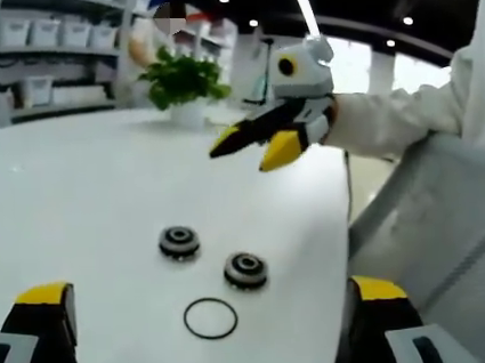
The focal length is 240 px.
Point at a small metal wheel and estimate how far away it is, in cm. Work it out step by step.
Location: (177, 240)
Edges: (159, 243), (199, 243)
Apparent span = 199 - 159 = 40 px
Real span ≈ 4.0 cm
Depth = focal length · real span / apparent span = 240 · 4.0 / 40 = 24.0 cm
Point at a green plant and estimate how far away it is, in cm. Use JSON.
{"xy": [183, 79], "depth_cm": 82.3}
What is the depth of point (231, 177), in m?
0.475
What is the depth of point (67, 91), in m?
2.129
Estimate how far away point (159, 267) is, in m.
0.222
